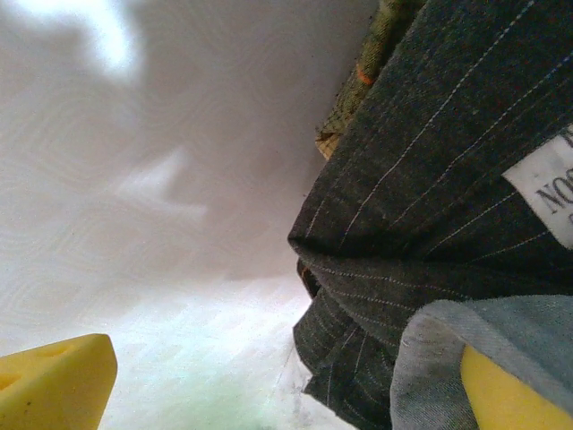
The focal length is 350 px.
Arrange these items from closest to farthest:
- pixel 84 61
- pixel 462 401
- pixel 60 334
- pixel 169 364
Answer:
pixel 462 401, pixel 84 61, pixel 60 334, pixel 169 364

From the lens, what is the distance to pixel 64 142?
0.157 meters

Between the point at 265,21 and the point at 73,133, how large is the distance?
10.7 cm

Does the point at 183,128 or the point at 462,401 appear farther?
the point at 183,128

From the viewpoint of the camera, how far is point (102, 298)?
23.0 cm

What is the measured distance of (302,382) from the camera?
52.3 centimetres

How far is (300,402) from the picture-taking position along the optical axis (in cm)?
54.4

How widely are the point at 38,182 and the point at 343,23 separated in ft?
0.605

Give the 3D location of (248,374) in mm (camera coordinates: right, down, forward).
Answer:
(-52, 217, 485)

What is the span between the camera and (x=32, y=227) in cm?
17.2

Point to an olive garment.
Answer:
(385, 37)

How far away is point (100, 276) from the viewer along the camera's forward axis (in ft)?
0.715

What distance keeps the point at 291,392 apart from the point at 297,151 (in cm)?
44.9

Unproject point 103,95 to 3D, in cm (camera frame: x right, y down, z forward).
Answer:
(-8.1, -5.4, 15.5)

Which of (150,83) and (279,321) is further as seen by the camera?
(279,321)

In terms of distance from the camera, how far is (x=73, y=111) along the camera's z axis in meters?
0.152

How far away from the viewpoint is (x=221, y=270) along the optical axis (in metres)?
0.291

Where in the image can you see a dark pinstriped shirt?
(430,179)

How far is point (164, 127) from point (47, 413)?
14.2 cm
